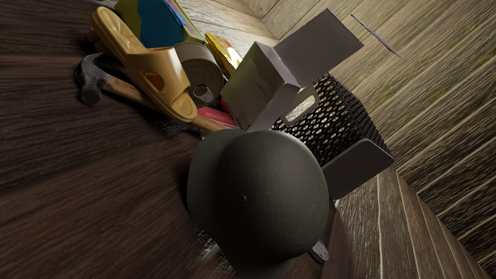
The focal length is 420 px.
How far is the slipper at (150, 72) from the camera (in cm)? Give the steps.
Edge pixels: (98, 7), (193, 121)
Real span across the view ≈ 26.9 cm
Span in pixels = √((193 − 98)² + (121 − 7)²) = 148 px
Depth = focal length × real span ÷ span in pixels = 420 × 26.9 ÷ 148 = 76.3 cm
